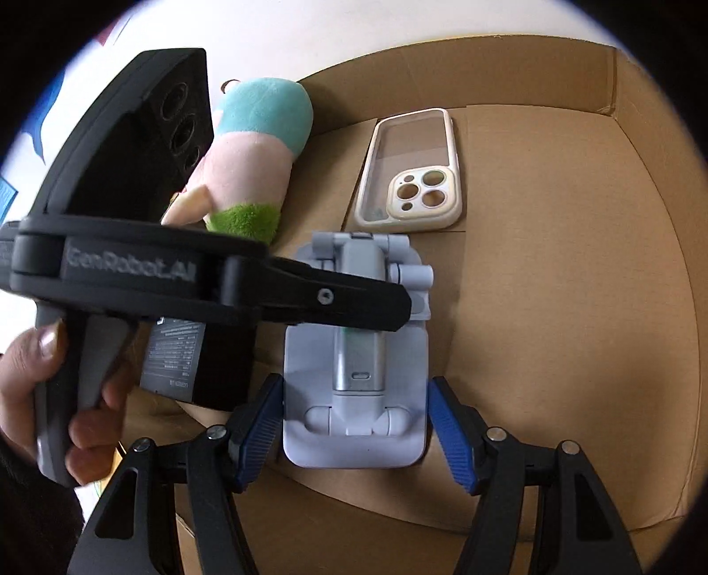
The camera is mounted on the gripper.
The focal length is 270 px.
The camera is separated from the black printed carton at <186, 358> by 14.3 cm.
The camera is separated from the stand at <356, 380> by 9.5 cm.
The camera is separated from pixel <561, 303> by 11.0 cm.
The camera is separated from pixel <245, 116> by 17.5 cm.
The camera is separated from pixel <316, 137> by 28.4 cm.
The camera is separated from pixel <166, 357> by 15.5 cm.
